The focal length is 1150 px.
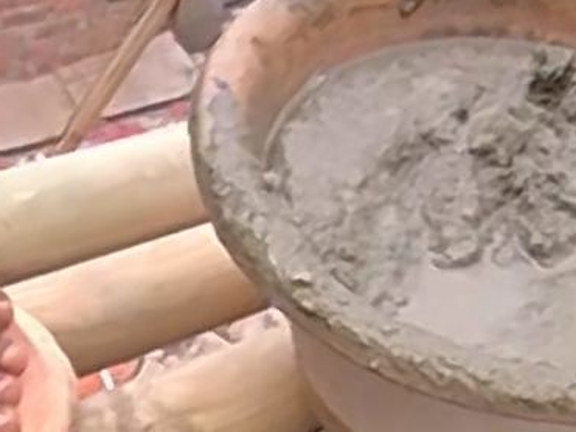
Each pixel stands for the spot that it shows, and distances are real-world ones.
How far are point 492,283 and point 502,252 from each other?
0.017m

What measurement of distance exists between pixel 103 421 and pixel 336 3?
0.216m

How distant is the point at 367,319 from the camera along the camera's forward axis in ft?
1.230

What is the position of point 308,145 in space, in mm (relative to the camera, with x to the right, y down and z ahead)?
(8, -28, 471)

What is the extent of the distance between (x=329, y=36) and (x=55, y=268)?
186 millimetres

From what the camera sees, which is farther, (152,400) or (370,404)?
(152,400)

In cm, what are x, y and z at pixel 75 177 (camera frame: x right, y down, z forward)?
(-11.1, -1.9, 62.8)

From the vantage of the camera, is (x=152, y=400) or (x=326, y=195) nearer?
(x=326, y=195)

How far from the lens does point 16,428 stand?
1.640 feet

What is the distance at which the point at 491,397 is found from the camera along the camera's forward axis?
0.363 meters

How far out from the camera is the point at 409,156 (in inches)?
19.21

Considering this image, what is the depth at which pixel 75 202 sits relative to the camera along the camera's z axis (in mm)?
616

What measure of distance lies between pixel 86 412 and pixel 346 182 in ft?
0.559

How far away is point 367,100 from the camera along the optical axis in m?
0.496

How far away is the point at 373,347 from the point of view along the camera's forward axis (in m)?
0.371

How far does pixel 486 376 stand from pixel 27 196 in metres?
0.324

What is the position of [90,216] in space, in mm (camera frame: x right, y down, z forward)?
(-101, 1, 612)

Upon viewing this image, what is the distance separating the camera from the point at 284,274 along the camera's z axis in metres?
0.389

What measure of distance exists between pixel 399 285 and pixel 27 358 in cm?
18.2

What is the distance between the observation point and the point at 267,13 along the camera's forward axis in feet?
1.614
